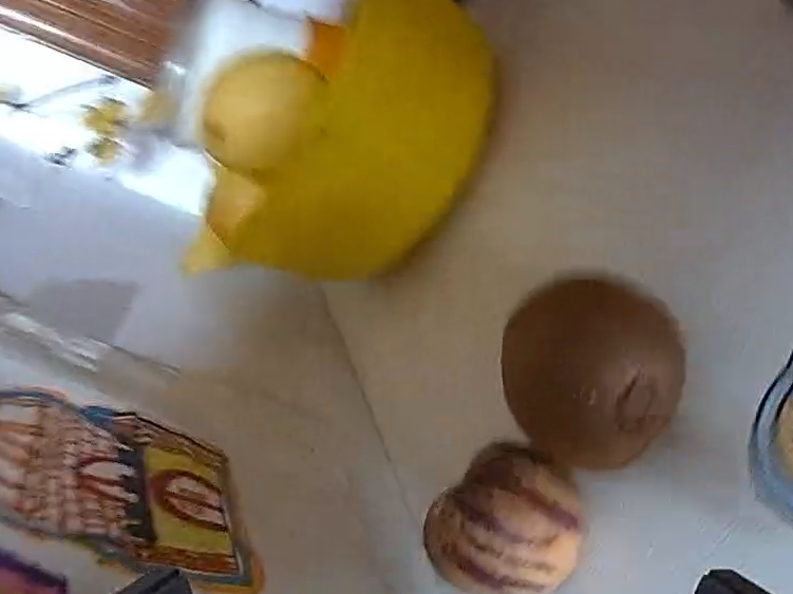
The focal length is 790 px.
- Which side of the pale yellow fruit at [256, 119] is the round brown fruit at [590, 357] on, left or right? Answer in JSON.
- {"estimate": "right"}
- If the photo were rotated 180 degrees, which side would the round brown fruit at [590, 357] end up on, right or left? Answer in JSON.
- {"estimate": "left"}
- If this photo were mirrored by mistake, on which side of the pale yellow fruit at [256, 119] would the striped fruit at [502, 533] appear, right or left? Answer in JSON.
- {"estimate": "left"}
- If the image is covered over from the top downward, is the pale yellow fruit at [256, 119] hidden before the striped fruit at [502, 533]? Answer in JSON.
- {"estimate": "yes"}
- Suppose you tipped the photo onto its side so its top edge faced right. Which of the striped fruit at [502, 533] or the round brown fruit at [590, 357] would sit nearer the left edge? Answer in JSON.
- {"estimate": "the striped fruit"}
